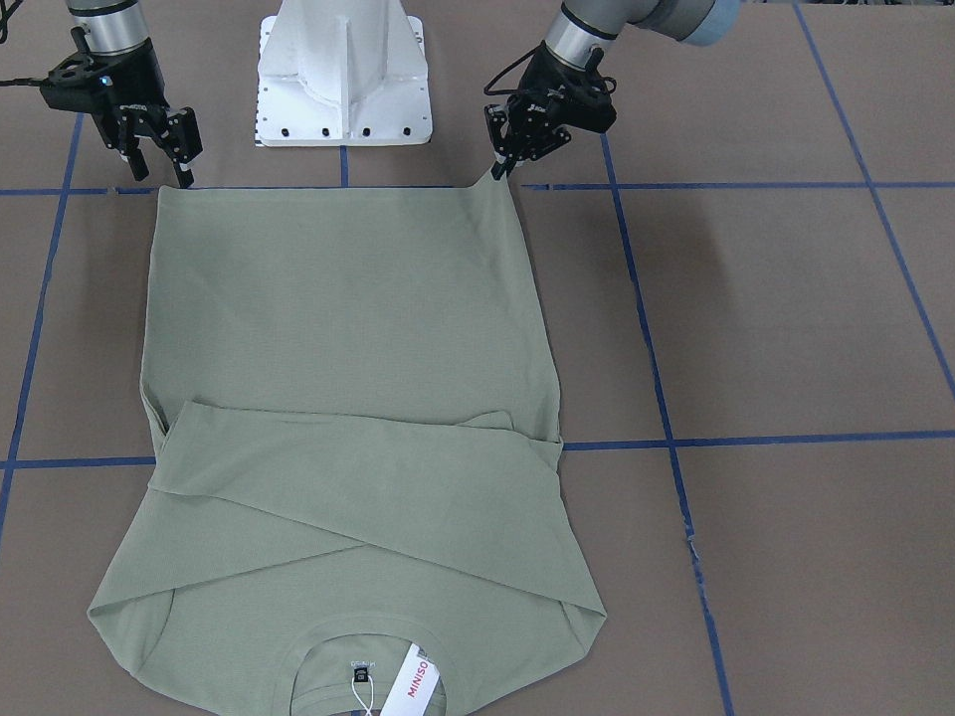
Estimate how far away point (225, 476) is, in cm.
79.9
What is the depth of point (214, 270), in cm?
92.5
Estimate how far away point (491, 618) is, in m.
0.757
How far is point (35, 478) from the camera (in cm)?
80.6
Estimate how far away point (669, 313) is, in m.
0.934
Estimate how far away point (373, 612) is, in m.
0.753
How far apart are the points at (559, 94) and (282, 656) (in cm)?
68.7
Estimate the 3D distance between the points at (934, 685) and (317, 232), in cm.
90.6
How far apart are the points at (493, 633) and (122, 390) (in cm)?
52.7
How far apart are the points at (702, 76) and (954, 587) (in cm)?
81.5
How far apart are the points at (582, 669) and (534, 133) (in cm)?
64.7
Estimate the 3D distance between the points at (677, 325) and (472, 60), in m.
0.548
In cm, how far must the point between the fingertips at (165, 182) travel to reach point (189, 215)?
6.3
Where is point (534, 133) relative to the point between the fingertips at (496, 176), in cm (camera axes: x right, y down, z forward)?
3.9, -3.7, -6.7
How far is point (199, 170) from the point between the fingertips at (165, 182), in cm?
10.5
